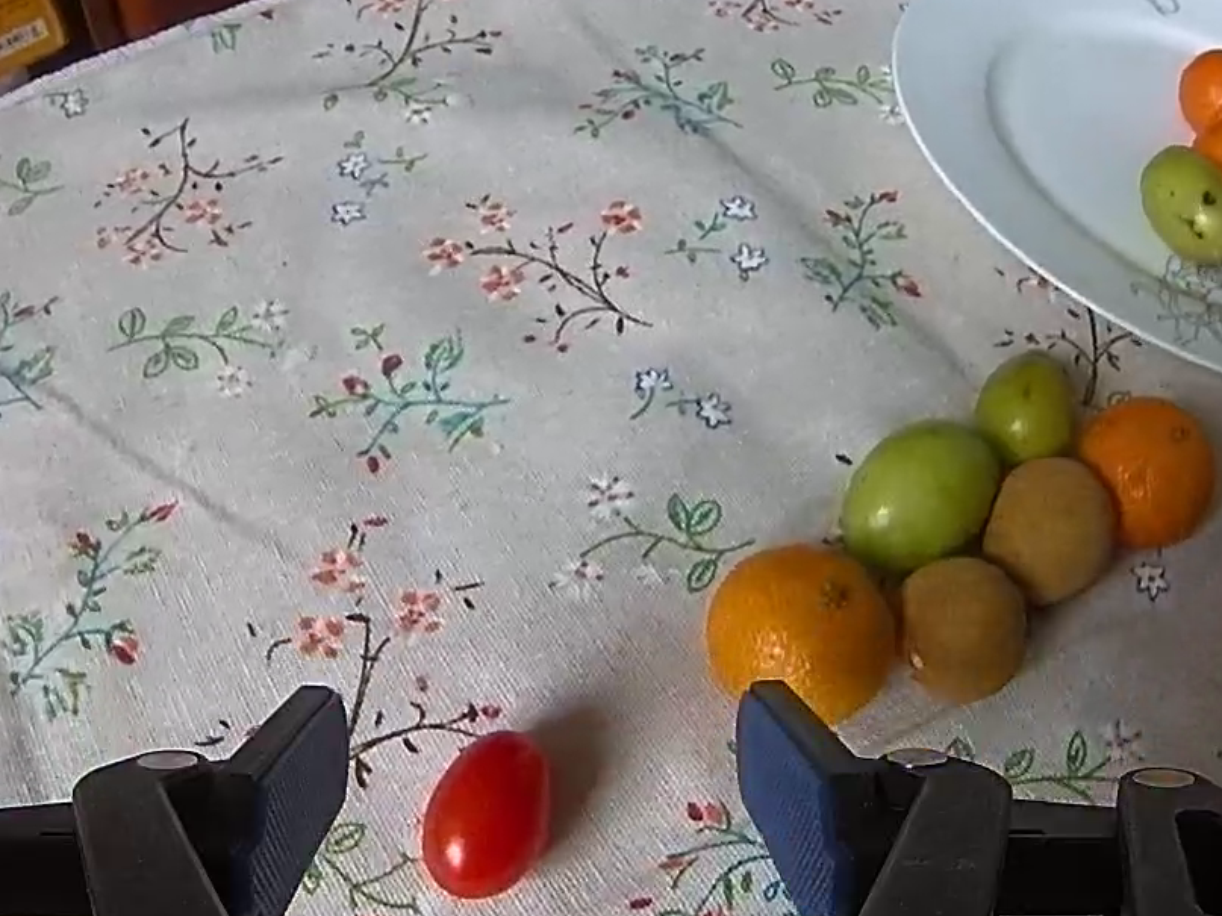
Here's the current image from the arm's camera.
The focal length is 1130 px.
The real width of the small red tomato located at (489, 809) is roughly 2.1 centimeters.
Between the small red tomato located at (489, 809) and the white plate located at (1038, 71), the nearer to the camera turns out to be the small red tomato.
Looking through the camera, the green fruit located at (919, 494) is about 21.2 centimeters away.
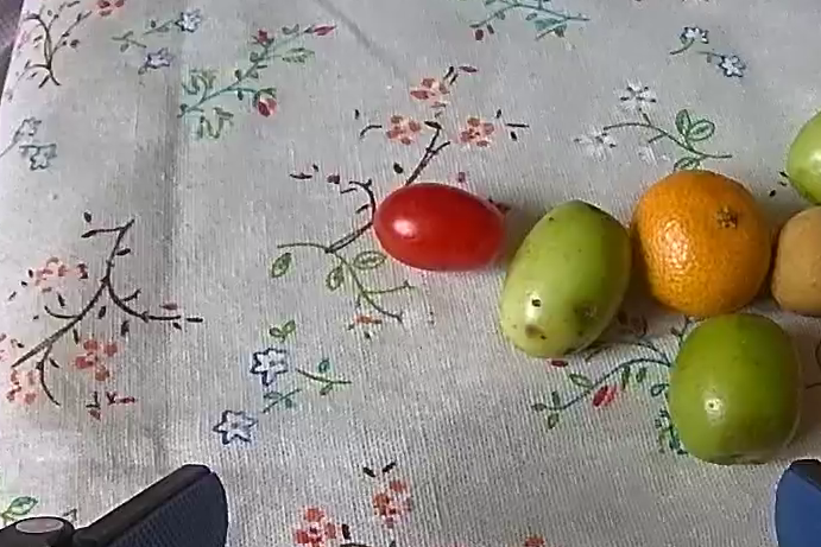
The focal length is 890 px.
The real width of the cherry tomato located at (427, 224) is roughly 2.0 centimeters.
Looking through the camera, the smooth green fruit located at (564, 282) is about 19.0 centimeters away.
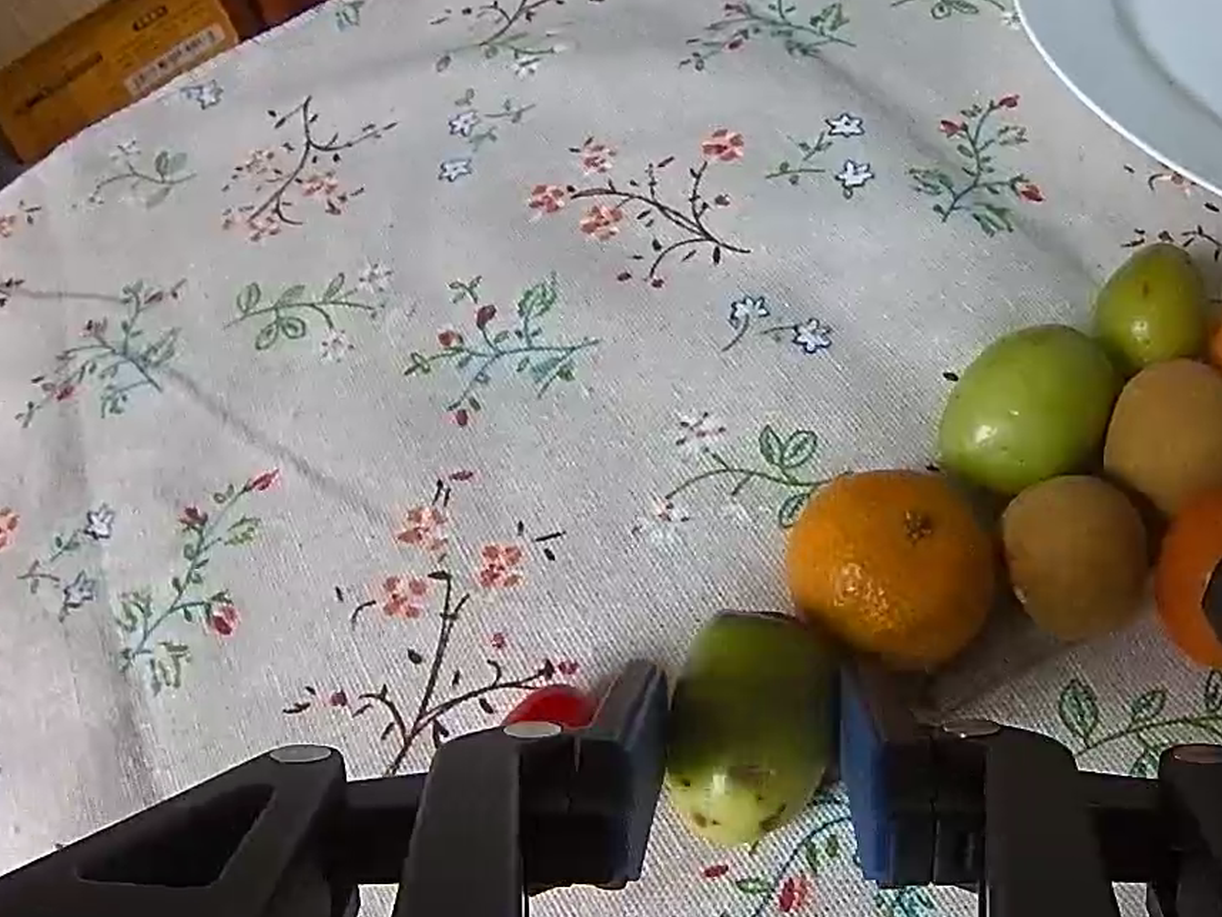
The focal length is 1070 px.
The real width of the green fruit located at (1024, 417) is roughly 2.8 centimeters.
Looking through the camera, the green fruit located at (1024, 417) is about 18.3 centimeters away.
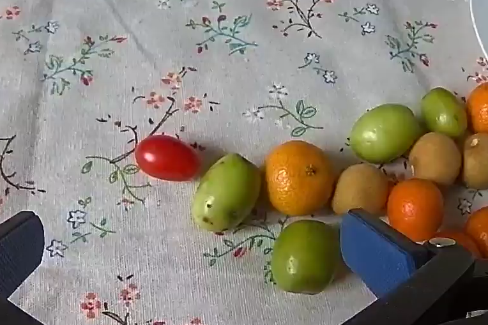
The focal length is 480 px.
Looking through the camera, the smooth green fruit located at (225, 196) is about 20.1 centimeters away.
